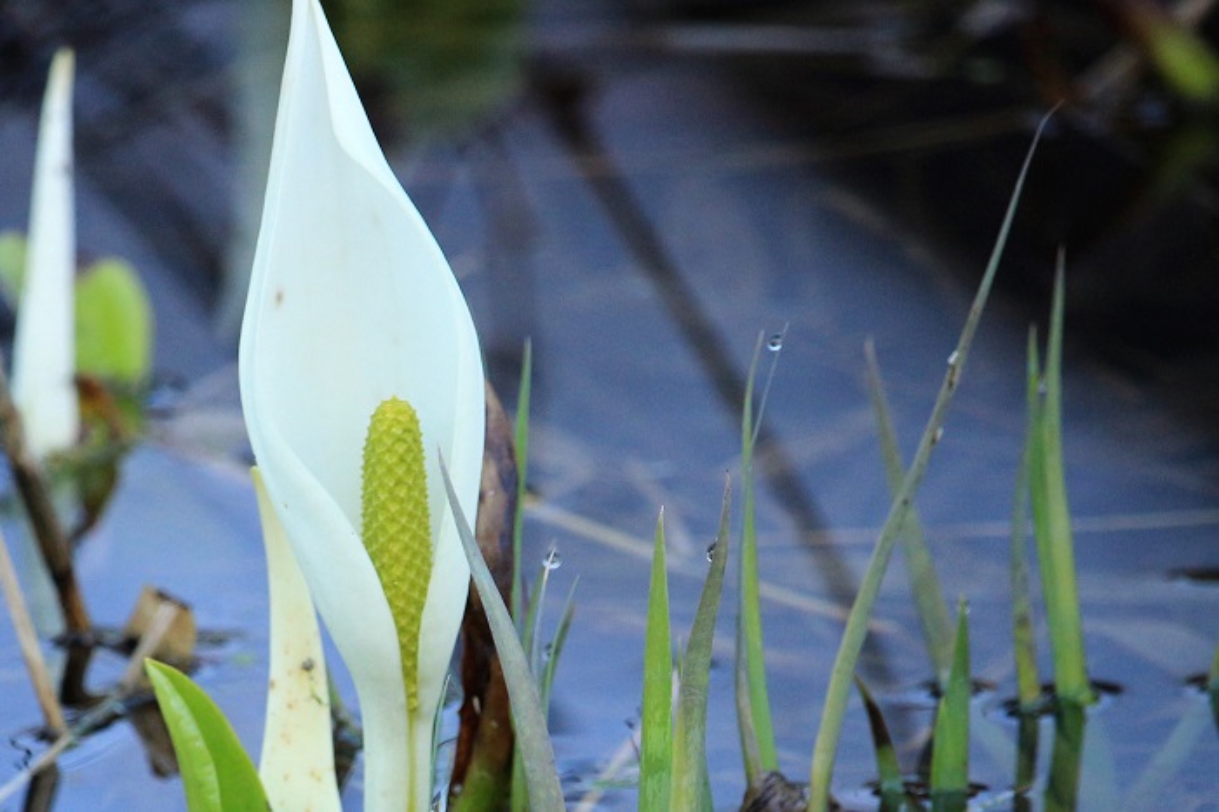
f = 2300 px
<question>Depth of the white skunk cabbage flower at pixel <47, 283> from the viewer (cm)? A rough figure will do.</question>
<answer>83 cm</answer>
<question>Which of the clump of grass at pixel <1056, 516> or the spot at pixel <960, 528> is the shorter distance from the camera?</question>
<answer>the clump of grass at pixel <1056, 516></answer>
<question>Guess how far the blade of grass at pixel <751, 602> is from the lens. Report lengths in cm. A rough figure will do.</question>
<answer>56 cm</answer>
<question>The yellow flower spike at pixel <397, 527>: less than 80 cm from camera?</question>
<answer>yes</answer>
